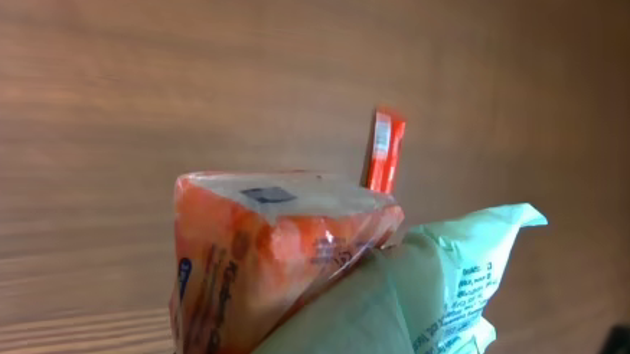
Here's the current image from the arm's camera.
Which sits closer to the camera, point (603,25) or point (467,287), in this frame?
=> Point (467,287)
How much distance lies between point (467,287) and point (215,351), point to point? Give it in cm. Roughly is fine.
=> 6cm
Depth reading at point (289,102)? Give it in cm. Roughly is fine.
=> 37cm
Can you estimate how far point (603,25) is from point (627,197)? Give it in cm. Roughly is fine.
=> 28cm
From where this photo was taken, how far away is point (358,225)? Give it in cm. Roughly is fine.
=> 9cm
